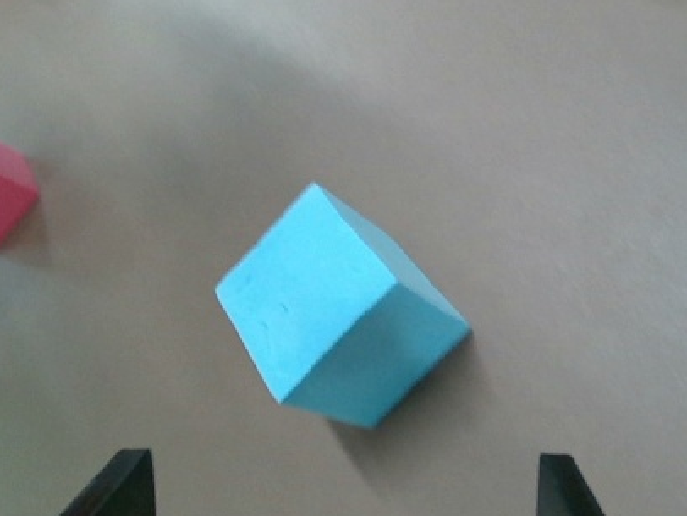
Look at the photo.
From where this photo was taken, how far away is the spot at x=440, y=379? (Unit: inches) No need to be exact. Digits only. 10
From where this photo was taken, how far away is the spot at x=500, y=459? (Unit: inches) No need to be exact. Digits only. 9
From where this photo was taken, how far away is the spot at x=313, y=205? (Unit: inches) No need to be exact. Digits only. 10
From where this photo was taken, how far away is the spot at x=340, y=474? (Unit: inches) No need to be exact. Digits only. 11
